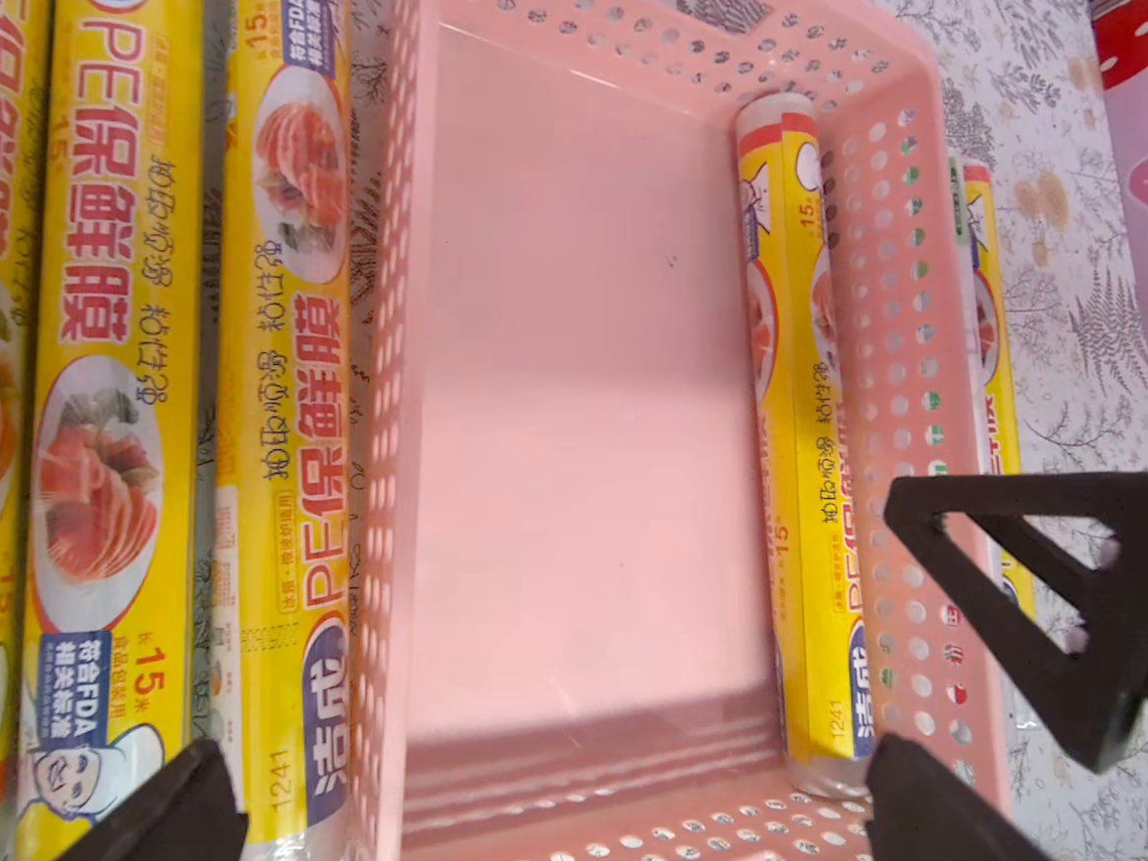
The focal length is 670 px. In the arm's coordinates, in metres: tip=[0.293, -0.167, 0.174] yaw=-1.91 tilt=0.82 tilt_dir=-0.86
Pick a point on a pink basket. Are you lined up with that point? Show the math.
Pink basket: at (576, 802)
Going straight down, the gripper lands at: (413, 670)
Error right in the picture: about 0.090 m
Error up in the picture: about -0.065 m
Picture right, in the arm's axes = (cos(yaw), sin(yaw)) = (cos(-1.91), sin(-1.91)) = (-0.333, -0.943)
Picture up, in the arm's axes = (-sin(yaw), cos(yaw)) = (0.943, -0.333)
Move = error right * picture right + error up * picture up = 0.090 * (-0.333, -0.943) + (-0.065) * (0.943, -0.333) = (-0.091, -0.063) m
Target = tip + move = (0.293, -0.167) + (-0.091, -0.063) = (0.202, -0.230) m
Distance to move = sqrt((-0.091)^2 + (-0.063)^2) = 0.111 m
Lined up (within 0.02 m)? 0.111 >= 0.02, so no
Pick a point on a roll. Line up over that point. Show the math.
Roll: at (279, 650)
Going straight down, the gripper lands at: (413, 670)
Error right in the picture: about -0.027 m
Error up in the picture: about 0.000 m
Picture right, in the arm's axes = (cos(yaw), sin(yaw)) = (cos(-1.91), sin(-1.91)) = (-0.333, -0.943)
Picture up, in the arm's axes = (-sin(yaw), cos(yaw)) = (0.943, -0.333)
Move = error right * picture right + error up * picture up = -0.027 * (-0.333, -0.943) + 0.000 * (0.943, -0.333) = (0.009, 0.025) m
Target = tip + move = (0.293, -0.167) + (0.009, 0.025) = (0.302, -0.142) m
Distance to move = sqrt(0.009^2 + 0.025^2) = 0.027 m
Lined up to begin with (within 0.02 m)? 0.027 >= 0.02, so no
